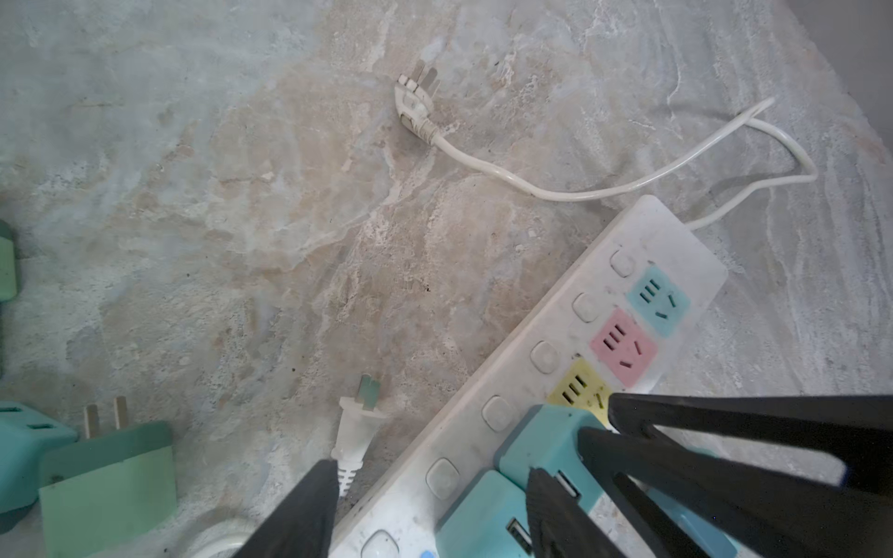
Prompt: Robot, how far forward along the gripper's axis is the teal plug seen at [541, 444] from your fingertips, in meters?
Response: 0.028 meters.

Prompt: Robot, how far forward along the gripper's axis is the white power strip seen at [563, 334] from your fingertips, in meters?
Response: 0.090 meters.

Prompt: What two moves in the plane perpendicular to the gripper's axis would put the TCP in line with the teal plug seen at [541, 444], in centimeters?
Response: Move the gripper 4.5 centimeters right and 2.5 centimeters down.

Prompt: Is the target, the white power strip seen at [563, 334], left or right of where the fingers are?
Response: Right, as far as I can tell.

